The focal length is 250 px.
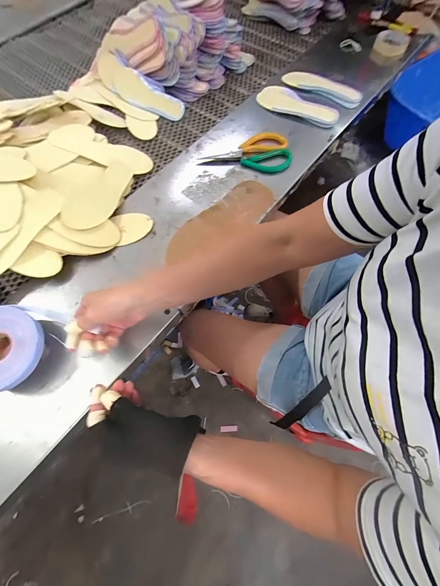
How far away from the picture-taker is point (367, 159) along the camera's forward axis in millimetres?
1459

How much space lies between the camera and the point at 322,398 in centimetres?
42.2

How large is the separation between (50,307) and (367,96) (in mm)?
810

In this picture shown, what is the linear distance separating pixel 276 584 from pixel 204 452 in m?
0.982

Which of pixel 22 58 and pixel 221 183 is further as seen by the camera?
pixel 22 58

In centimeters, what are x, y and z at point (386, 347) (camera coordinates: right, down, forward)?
(14.6, 4.8, 21.6)

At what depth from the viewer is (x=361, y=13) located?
2.321 feet

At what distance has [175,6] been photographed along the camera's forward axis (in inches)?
22.39

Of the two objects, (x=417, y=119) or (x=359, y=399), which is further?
(x=417, y=119)

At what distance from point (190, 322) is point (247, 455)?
290 mm

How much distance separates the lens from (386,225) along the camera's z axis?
237mm

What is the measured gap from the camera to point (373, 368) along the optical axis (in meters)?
0.217

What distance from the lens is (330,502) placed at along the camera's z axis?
27.1 centimetres

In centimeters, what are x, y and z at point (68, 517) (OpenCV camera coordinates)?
(-52.9, 78.6, 86.1)

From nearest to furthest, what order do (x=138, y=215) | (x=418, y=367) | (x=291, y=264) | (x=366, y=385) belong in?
(x=418, y=367) → (x=366, y=385) → (x=291, y=264) → (x=138, y=215)

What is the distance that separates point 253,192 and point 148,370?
0.816m

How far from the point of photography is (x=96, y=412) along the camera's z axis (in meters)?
0.287

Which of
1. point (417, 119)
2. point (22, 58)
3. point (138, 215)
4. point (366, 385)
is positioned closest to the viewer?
point (366, 385)

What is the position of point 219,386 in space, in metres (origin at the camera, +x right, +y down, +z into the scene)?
(-0.002, 0.397, 1.047)

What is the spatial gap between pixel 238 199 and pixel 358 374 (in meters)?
0.370

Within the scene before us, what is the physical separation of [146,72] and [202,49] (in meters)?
0.143

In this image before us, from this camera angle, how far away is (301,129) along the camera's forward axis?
1.781 feet
